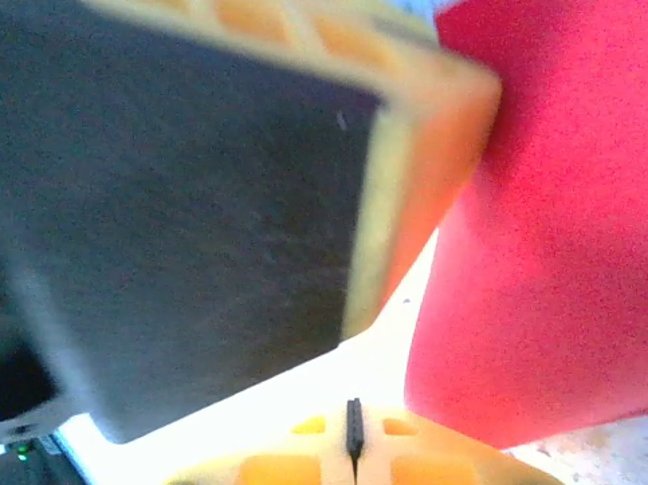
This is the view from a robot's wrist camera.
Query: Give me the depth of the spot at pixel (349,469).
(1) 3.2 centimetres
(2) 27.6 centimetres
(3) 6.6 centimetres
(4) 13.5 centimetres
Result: (3) 6.6 centimetres
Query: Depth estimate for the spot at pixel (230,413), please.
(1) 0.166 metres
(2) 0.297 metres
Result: (1) 0.166 metres
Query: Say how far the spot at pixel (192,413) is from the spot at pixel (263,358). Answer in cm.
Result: 1.3 centimetres
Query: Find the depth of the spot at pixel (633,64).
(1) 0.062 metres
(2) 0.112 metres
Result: (1) 0.062 metres
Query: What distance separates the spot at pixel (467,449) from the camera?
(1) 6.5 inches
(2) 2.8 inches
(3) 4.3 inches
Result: (2) 2.8 inches
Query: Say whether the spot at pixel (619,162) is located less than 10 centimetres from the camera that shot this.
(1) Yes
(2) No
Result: (1) Yes
